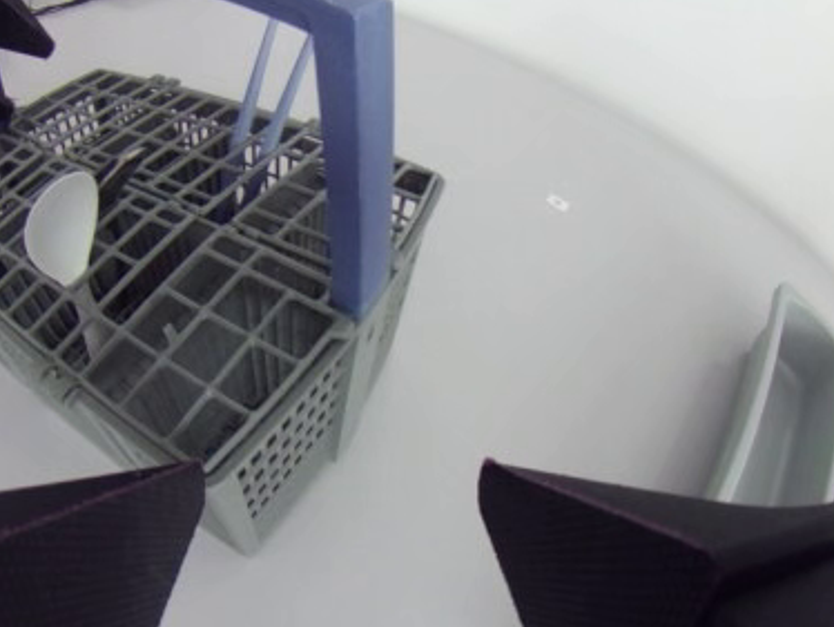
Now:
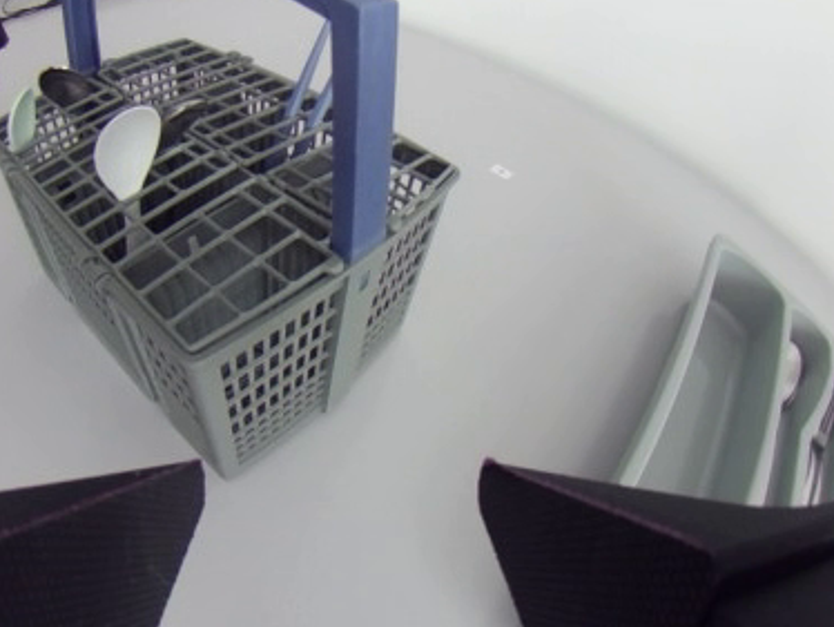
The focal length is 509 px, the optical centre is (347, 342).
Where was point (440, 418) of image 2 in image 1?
hidden
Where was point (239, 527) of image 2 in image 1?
[260, 609]
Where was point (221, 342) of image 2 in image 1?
[235, 455]
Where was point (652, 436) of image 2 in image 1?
hidden
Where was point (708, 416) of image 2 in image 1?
[762, 482]
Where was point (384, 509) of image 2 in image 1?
[421, 595]
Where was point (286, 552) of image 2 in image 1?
out of view
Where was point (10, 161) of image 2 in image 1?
moved
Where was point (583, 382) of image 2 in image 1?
[639, 448]
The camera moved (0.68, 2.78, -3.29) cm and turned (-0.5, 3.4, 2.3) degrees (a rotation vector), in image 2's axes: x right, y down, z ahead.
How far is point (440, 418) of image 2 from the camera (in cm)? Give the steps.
In image 1: hidden, so can't triangulate
Estimated depth ≈ 27.8 cm
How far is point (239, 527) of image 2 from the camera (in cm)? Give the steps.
In image 1: (260, 609)
Lens distortion: too large to triangulate
Estimated depth ≈ 23.1 cm
